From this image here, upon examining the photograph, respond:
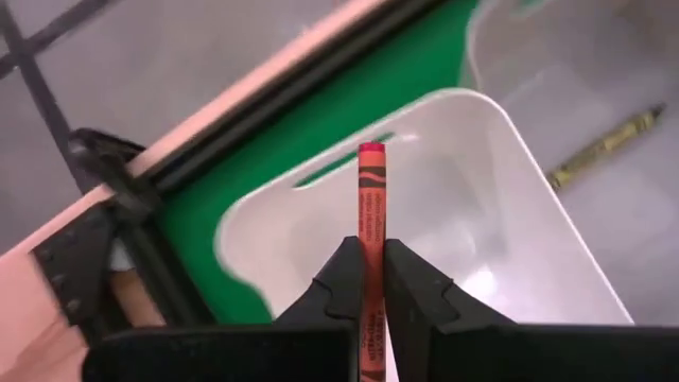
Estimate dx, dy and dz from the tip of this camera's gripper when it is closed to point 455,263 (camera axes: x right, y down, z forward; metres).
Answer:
(0.062, 0.025, 0.110)

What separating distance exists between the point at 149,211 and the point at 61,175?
1299 mm

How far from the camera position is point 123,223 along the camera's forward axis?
22.6 cm

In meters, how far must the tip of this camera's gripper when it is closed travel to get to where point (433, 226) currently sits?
0.123

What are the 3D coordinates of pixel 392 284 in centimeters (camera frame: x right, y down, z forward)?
(1.2, 2.1, 8.1)

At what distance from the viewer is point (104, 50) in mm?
1217

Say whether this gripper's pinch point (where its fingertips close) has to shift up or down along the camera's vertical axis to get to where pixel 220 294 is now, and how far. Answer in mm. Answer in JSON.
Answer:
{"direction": "down", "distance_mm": 49}

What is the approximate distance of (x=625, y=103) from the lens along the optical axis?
0.689ft

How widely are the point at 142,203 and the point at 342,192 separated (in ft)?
0.419

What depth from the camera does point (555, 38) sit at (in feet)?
0.708

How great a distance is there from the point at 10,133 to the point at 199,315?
1530mm

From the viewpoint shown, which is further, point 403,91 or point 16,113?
point 16,113

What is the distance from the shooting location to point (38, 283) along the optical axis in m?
0.245

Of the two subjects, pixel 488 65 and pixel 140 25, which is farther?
pixel 140 25

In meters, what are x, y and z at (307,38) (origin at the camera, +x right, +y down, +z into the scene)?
(-0.024, -0.107, 0.235)

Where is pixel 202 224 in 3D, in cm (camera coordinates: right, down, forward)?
(-9.7, 2.1, 23.8)

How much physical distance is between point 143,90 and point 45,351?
1.154 metres

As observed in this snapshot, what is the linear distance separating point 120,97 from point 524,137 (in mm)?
1357

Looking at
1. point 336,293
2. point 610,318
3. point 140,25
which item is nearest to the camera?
point 336,293

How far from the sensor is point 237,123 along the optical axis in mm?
229

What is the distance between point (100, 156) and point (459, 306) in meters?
0.238

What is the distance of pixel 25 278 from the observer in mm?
247

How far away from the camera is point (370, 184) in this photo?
0.317ft

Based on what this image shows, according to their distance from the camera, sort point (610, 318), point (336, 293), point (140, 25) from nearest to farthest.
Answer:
point (336, 293), point (610, 318), point (140, 25)

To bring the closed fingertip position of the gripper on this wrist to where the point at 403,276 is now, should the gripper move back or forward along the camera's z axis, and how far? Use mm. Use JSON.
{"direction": "back", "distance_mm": 32}

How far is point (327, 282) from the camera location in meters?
0.074

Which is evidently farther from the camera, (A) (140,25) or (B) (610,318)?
(A) (140,25)
